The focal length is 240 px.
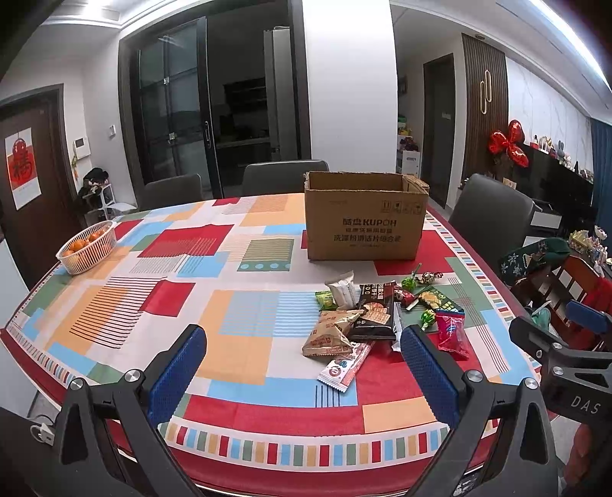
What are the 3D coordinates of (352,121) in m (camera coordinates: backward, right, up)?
(-1.350, 0.325, 0.924)

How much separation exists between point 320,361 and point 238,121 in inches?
75.93

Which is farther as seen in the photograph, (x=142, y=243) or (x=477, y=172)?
(x=477, y=172)

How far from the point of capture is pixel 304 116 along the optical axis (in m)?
1.34

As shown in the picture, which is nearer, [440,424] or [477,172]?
[440,424]

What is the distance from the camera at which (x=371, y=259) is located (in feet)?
1.56

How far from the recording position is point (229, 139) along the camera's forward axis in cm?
172.0

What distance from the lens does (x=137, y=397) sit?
51mm

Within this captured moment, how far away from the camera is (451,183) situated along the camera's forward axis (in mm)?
2389

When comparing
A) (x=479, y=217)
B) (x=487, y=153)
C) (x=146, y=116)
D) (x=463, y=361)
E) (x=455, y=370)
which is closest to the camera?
(x=455, y=370)

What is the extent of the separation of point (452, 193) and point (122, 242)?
10.289ft

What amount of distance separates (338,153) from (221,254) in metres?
1.27

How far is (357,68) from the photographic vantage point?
1.12 meters

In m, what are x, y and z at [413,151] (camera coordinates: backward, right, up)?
(-3.176, 1.766, 1.746)

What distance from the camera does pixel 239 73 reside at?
4.524ft

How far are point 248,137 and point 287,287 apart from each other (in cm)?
172.3

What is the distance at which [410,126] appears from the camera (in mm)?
3322
